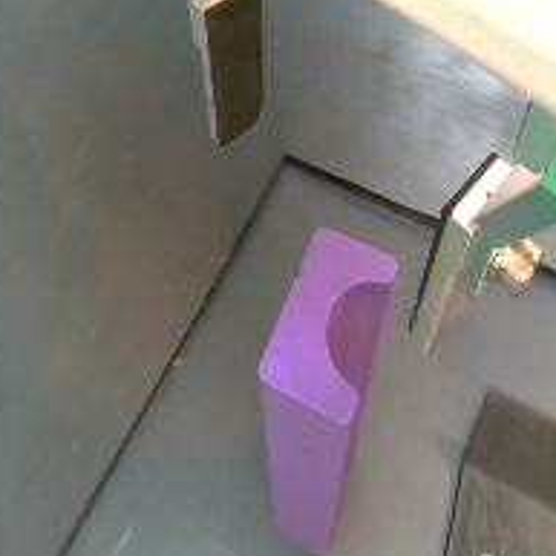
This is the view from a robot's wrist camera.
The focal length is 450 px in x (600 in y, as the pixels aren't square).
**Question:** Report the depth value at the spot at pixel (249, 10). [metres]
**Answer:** Approximately 0.144 m.

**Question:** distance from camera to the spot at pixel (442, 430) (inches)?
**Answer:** The camera is 12.0 in from the spot at pixel (442, 430).

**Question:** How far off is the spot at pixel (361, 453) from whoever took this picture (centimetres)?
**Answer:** It's roughly 29.8 cm from the lens.

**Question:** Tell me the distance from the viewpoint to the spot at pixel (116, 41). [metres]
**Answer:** Somewhere near 0.324 m.

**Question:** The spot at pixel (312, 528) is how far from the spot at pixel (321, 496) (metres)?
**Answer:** roughly 0.045 m

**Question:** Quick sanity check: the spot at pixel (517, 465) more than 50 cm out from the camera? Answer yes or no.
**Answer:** No.

